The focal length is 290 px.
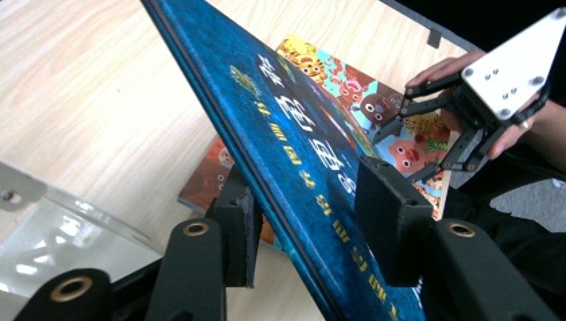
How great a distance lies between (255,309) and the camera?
27.8cm

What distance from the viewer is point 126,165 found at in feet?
0.998

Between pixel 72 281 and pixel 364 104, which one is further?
pixel 364 104

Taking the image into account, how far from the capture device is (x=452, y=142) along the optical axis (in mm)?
421

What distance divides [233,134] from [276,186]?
0.018 metres

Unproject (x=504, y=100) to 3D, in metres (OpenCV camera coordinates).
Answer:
(0.187, -0.051, 0.243)

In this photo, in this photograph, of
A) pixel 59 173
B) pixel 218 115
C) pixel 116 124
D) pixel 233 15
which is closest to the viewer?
pixel 218 115

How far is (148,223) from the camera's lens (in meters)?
0.287

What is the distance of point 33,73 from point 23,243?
7.41 inches

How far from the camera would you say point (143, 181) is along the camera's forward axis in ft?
0.990

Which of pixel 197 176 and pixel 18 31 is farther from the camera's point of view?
pixel 18 31

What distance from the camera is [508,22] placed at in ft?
3.784

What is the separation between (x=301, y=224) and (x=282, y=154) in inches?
0.99

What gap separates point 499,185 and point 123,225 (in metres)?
0.651

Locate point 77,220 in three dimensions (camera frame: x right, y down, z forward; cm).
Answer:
(-19.3, 5.6, 27.2)

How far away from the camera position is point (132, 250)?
0.896 ft

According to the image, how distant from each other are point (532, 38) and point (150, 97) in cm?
37.6

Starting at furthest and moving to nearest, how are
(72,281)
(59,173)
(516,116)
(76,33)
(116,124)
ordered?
1. (76,33)
2. (116,124)
3. (59,173)
4. (516,116)
5. (72,281)

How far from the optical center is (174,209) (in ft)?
0.977

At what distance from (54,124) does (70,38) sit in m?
0.120

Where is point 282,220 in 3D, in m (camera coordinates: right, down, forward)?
(0.000, 0.015, 0.073)

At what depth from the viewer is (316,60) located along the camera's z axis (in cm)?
38.8

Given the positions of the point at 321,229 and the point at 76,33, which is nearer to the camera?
the point at 321,229
